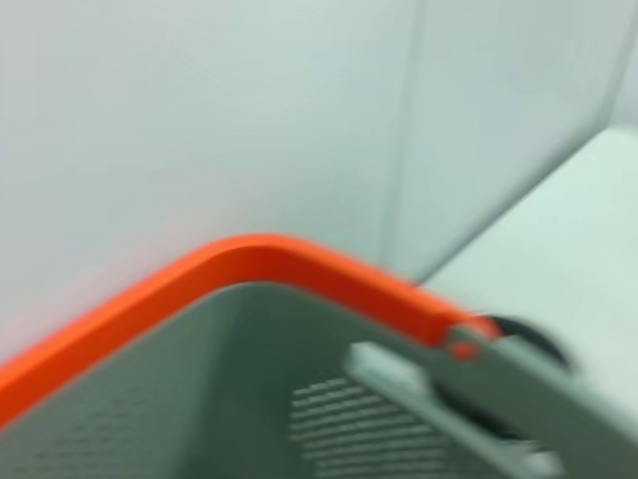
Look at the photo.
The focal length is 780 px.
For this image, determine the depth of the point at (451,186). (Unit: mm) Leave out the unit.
584

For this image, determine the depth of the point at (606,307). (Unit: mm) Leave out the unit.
585

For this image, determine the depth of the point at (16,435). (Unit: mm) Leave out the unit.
316

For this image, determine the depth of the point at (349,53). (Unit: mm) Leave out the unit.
401

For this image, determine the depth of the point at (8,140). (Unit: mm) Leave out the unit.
271

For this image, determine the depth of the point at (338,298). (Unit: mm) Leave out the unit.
365

